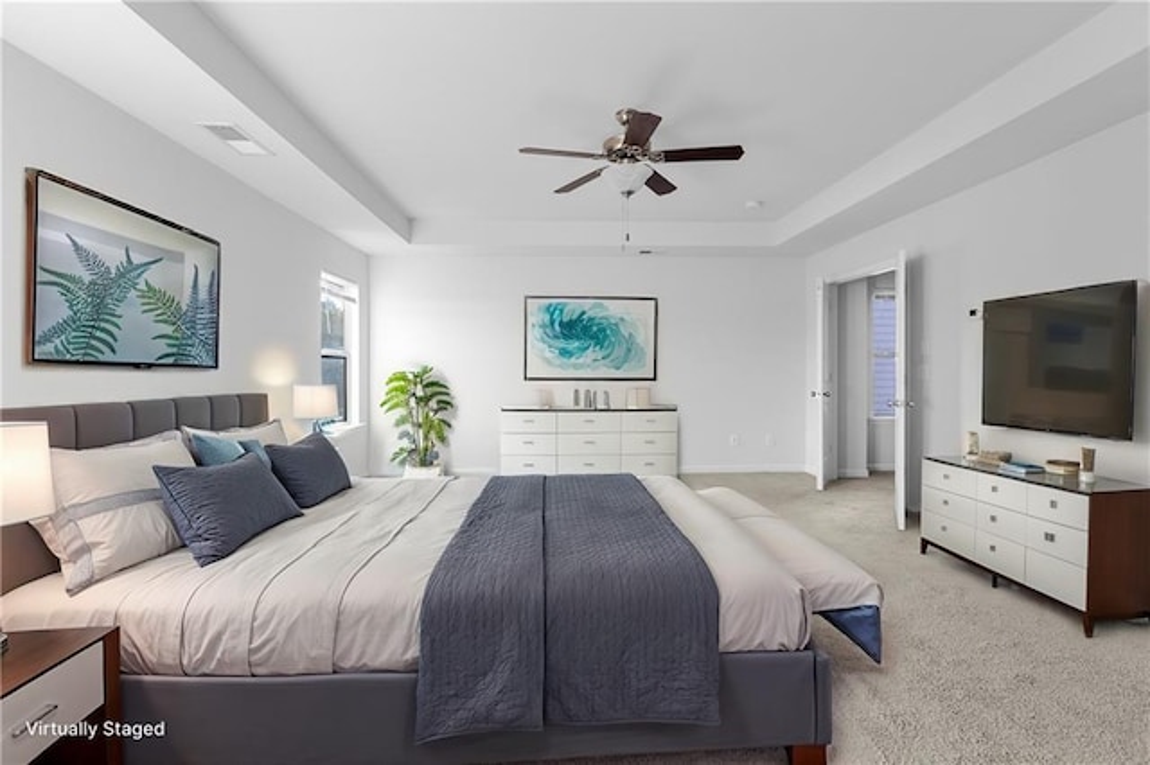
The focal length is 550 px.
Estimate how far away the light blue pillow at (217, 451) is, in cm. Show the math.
Opposite edges: (189, 446), (245, 452)
Physical span ~ 25.4 cm
Apparent span = sqrt((245 - 189)**2 + (452 - 446)**2) = 56 px
Distance from the camera = focal length * physical span / apparent span = 550 * 25.4 / 56 = 249.5 cm
